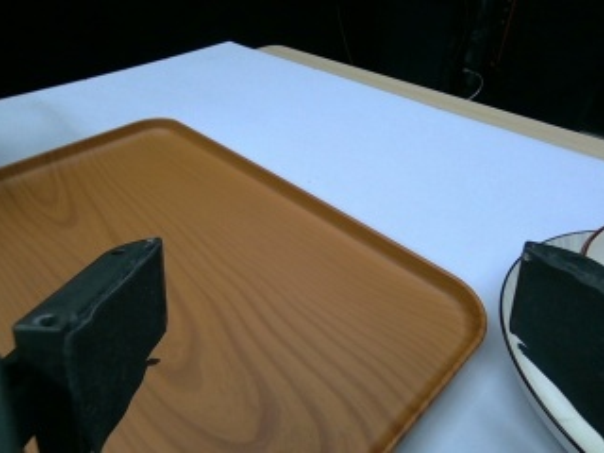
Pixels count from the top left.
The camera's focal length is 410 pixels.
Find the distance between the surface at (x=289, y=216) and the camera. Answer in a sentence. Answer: From where the picture was taken, the surface at (x=289, y=216) is about 31.3 centimeters away.
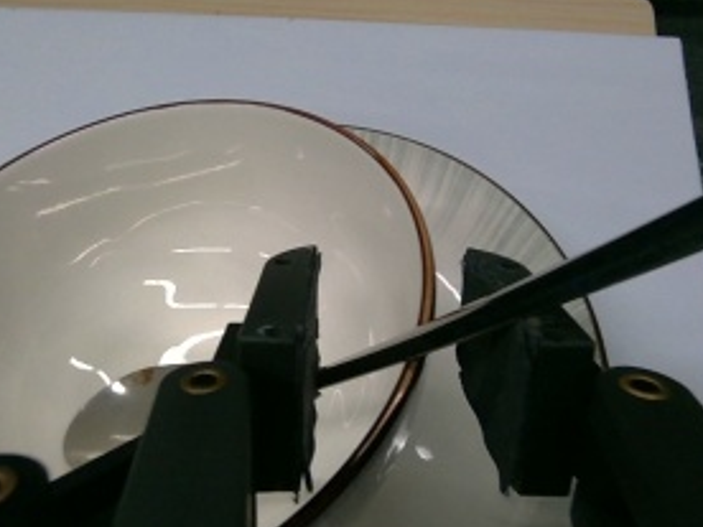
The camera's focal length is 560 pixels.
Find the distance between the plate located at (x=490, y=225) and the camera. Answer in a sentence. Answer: From where the picture was taken, the plate located at (x=490, y=225) is about 17.1 centimeters away.
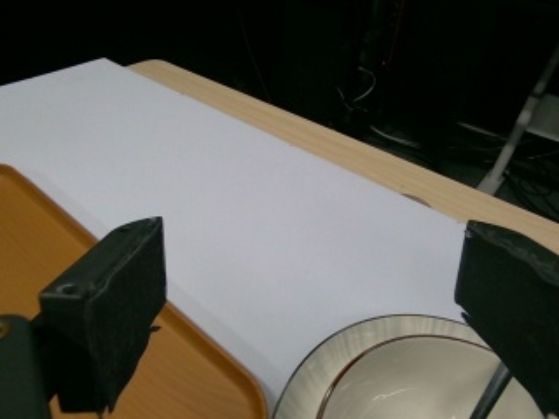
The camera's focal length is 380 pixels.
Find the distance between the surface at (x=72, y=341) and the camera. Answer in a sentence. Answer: From where the picture was taken, the surface at (x=72, y=341) is about 6.2 centimeters away.
